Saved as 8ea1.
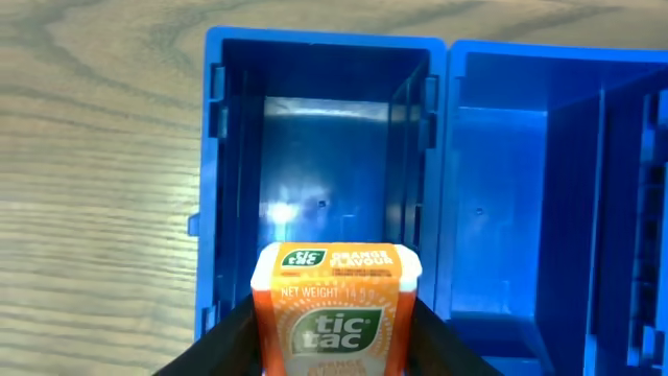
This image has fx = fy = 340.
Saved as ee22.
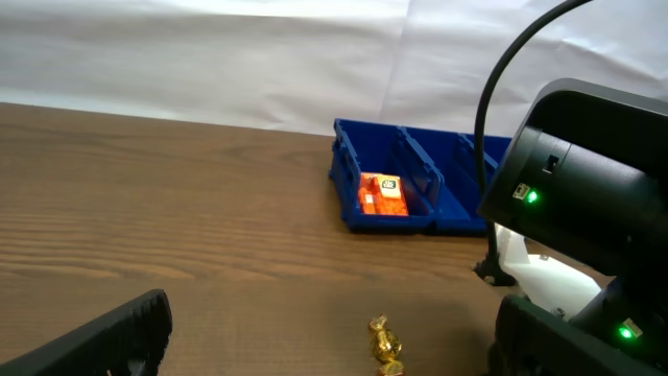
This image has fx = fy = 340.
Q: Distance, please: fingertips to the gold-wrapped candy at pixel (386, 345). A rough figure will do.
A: 20 cm.
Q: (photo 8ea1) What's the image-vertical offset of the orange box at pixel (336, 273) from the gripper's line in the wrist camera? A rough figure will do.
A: 2 cm up.
